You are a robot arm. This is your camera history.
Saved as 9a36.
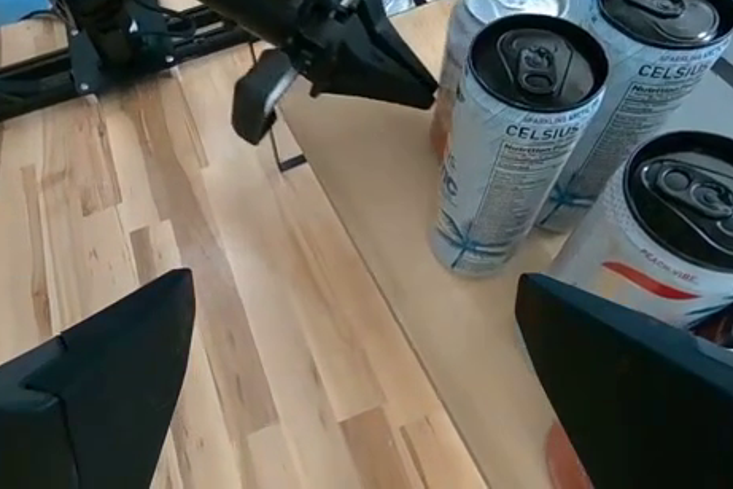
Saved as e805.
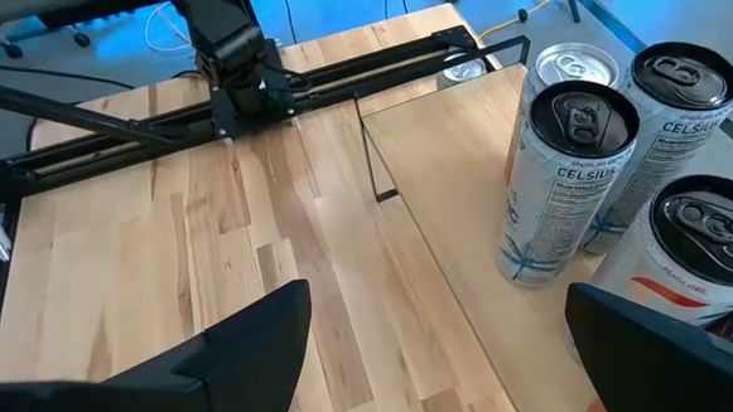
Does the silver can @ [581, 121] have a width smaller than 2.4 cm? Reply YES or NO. NO.
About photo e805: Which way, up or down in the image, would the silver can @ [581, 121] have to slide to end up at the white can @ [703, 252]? down
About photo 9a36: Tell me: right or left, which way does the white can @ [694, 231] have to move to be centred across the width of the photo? left
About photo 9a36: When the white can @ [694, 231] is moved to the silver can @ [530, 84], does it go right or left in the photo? left
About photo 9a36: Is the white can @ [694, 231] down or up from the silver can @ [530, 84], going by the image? down
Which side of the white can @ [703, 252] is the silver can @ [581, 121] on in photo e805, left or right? left
